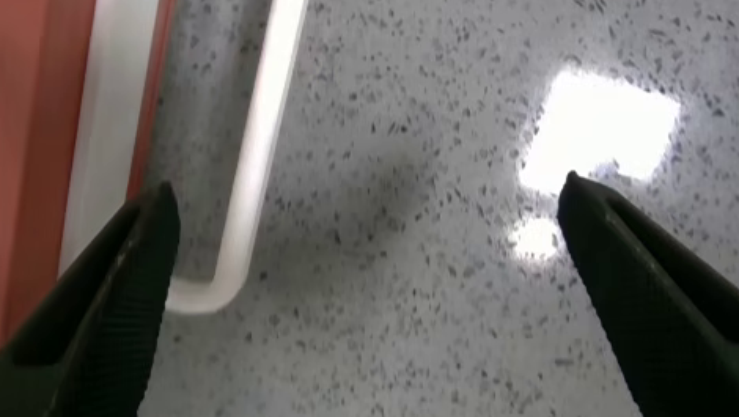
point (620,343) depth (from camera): 10.1 cm
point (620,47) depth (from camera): 19.4 cm
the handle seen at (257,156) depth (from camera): 15.5 cm
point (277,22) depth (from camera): 14.8 cm
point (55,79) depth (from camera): 12.3 cm
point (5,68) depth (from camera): 11.5 cm
